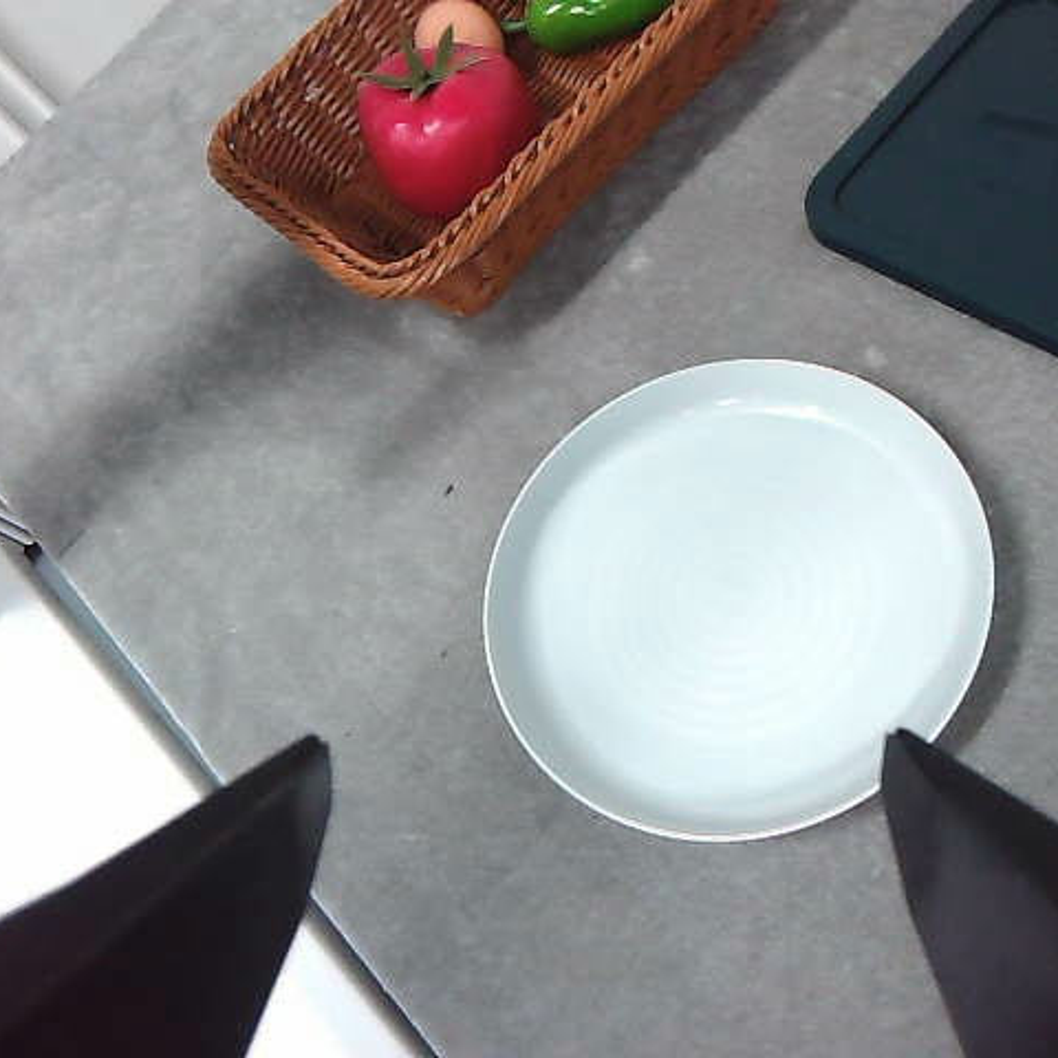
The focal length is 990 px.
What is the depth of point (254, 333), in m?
0.530
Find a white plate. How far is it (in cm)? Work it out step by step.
Position in the image: (743, 578)
Endpoints: (558, 779), (921, 416)
Apparent size = sqrt((921 - 558)^2 + (779 - 416)^2) = 513 px
Physical size ≈ 18.4 cm
Distance = focal length * physical size / apparent size = 990 * 18.4 / 513 = 35.5 cm
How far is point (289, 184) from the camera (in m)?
0.529
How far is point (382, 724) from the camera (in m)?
0.400
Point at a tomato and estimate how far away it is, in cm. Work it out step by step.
Position in the image: (448, 111)
Endpoints: (381, 173), (505, 60)
Apparent size = sqrt((505 - 381)^2 + (173 - 60)^2) = 168 px
Physical size ≈ 7.5 cm
Distance = focal length * physical size / apparent size = 990 * 7.5 / 168 = 44.2 cm
